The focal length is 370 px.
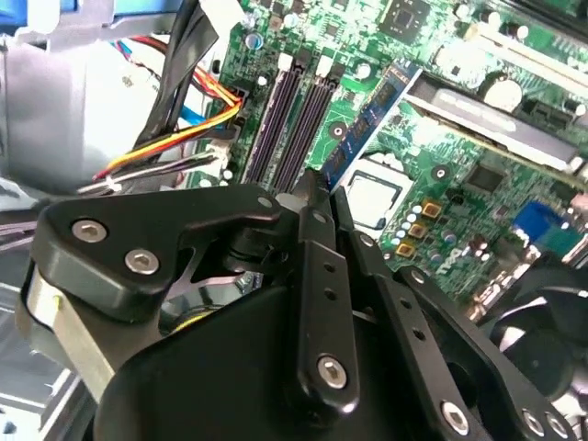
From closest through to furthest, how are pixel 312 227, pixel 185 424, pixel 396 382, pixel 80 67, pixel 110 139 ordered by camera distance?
pixel 185 424 < pixel 396 382 < pixel 312 227 < pixel 80 67 < pixel 110 139

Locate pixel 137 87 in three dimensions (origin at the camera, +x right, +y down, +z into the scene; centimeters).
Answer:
(-8.0, -6.7, 18.7)

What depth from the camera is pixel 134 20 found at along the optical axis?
0.427 feet

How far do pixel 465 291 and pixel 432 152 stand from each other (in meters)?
0.127

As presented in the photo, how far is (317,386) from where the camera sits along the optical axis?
61 mm

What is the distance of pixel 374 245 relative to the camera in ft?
0.426

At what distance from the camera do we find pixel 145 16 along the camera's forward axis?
138mm

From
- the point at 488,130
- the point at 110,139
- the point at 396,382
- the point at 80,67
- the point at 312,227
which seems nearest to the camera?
the point at 396,382

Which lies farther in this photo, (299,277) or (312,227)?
(312,227)

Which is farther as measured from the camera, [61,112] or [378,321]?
[61,112]

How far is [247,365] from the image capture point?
68 millimetres

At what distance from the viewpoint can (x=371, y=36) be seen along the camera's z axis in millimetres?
204

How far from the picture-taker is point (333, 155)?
17.1cm

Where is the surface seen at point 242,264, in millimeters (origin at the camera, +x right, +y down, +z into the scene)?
(-16, 15, 114)

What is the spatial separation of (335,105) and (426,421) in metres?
0.193

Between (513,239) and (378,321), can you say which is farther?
(513,239)

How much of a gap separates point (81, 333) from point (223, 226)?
0.044 meters

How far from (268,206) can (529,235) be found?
0.207 m

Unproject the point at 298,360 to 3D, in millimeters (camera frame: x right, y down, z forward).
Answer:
(1, 25, 64)

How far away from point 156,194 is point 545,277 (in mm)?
216

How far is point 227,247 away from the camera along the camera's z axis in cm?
11.2

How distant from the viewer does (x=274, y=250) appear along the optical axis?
0.116 metres

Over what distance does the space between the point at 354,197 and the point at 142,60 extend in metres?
0.151
